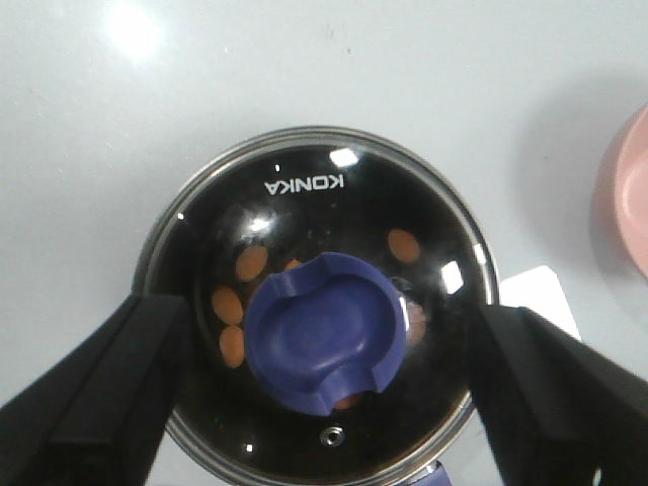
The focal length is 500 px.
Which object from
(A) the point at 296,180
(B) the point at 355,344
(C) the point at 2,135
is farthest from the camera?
(C) the point at 2,135

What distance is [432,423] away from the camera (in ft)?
0.763

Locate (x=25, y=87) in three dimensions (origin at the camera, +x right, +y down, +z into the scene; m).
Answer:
(-0.187, -0.083, 0.313)

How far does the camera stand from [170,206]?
227 millimetres

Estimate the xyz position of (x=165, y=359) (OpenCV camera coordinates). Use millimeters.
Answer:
(-29, 26, 92)

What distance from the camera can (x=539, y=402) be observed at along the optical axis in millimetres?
80

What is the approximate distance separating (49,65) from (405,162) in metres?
0.237

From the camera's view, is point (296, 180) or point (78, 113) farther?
point (78, 113)

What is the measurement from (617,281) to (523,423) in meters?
0.296

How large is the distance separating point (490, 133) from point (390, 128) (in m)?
0.066

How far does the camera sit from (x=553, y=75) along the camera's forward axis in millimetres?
330

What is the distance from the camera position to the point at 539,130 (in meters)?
0.329

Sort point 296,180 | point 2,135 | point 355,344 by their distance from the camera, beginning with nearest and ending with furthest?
point 355,344, point 296,180, point 2,135

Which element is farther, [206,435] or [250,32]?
[250,32]

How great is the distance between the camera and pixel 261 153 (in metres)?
0.229

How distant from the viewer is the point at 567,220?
0.328 metres

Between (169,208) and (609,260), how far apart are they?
0.279m

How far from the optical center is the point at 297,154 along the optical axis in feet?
0.748

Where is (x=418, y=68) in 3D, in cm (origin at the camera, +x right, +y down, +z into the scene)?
(6.1, -10.0, 32.6)

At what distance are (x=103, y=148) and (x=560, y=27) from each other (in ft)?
1.008

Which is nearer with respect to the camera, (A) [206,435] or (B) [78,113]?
(A) [206,435]

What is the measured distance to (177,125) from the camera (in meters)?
0.319

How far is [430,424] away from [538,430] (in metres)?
0.170
